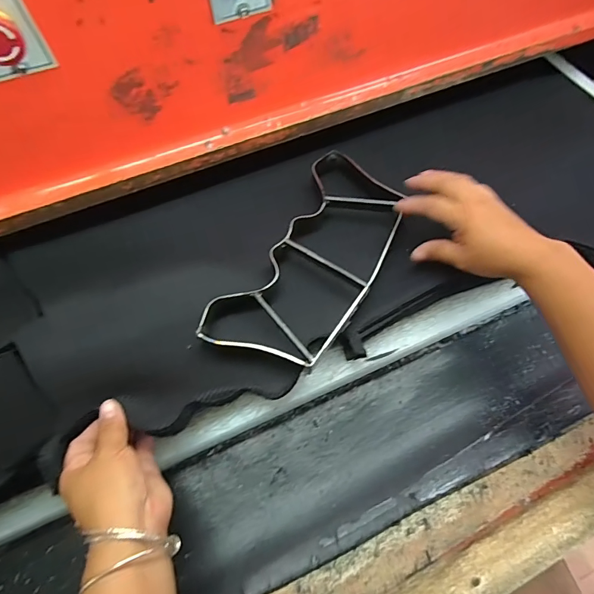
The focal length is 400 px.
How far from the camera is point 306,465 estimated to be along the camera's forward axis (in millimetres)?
438

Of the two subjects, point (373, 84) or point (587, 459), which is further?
point (373, 84)

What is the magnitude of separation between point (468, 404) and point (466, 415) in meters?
0.01

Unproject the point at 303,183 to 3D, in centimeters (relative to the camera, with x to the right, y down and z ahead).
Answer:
(0.9, -15.4, 54.4)

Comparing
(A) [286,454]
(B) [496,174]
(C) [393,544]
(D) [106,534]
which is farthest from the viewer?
(B) [496,174]

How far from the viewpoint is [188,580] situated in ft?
1.26

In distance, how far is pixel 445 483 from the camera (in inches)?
16.18

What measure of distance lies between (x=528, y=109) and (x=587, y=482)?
58.2cm

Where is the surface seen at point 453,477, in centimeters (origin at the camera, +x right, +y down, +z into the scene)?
(16.0, 18.4, 41.3)

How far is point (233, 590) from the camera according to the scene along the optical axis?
1.233 feet

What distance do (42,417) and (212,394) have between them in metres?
0.16

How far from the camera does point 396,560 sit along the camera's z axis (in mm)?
386

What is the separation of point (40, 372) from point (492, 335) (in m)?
0.51

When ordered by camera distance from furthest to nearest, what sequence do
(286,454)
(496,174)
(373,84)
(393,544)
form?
(496,174)
(373,84)
(286,454)
(393,544)

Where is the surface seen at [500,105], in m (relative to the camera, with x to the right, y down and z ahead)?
(0.361, -0.340, 0.705)

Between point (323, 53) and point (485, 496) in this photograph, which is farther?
point (323, 53)

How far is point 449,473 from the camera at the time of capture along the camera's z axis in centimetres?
41.6

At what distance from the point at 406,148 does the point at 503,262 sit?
0.51 meters

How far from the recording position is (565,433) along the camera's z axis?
0.43 m

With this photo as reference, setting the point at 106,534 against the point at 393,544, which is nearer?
the point at 106,534

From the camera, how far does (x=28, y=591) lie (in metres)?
0.39

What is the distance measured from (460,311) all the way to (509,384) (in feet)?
0.33

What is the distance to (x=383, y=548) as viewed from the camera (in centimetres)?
39.2
